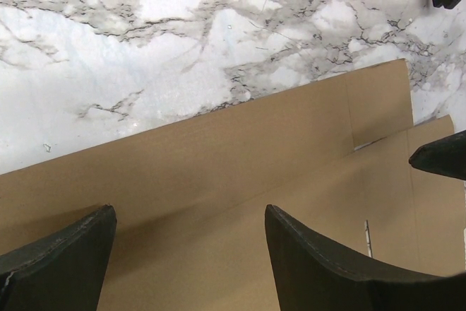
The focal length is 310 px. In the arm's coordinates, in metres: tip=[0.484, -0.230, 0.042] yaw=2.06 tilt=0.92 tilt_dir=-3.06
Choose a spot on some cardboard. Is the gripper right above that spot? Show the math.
Cardboard: pixel (188, 177)
Spot straight below the gripper: (171, 205)
Gap right in the picture ~ 0.010 m
Gap up in the picture ~ 0.015 m
Picture right, in the arm's axes = (cos(yaw), sin(yaw)) = (cos(2.06), sin(2.06)) = (-0.470, 0.883)
Picture up, in the arm's axes = (-sin(yaw), cos(yaw)) = (-0.883, -0.470)
Move = gap right * picture right + gap up * picture up = 0.010 * (-0.470, 0.883) + 0.015 * (-0.883, -0.470) = (-0.018, 0.002) m
Target = tip + move = (0.484, -0.230) + (-0.018, 0.002) = (0.466, -0.228) m
Length of the move = sqrt((-0.018)**2 + 0.002**2) = 0.018 m
Lined up (within 0.02 m)? 0.018 < 0.02, so yes
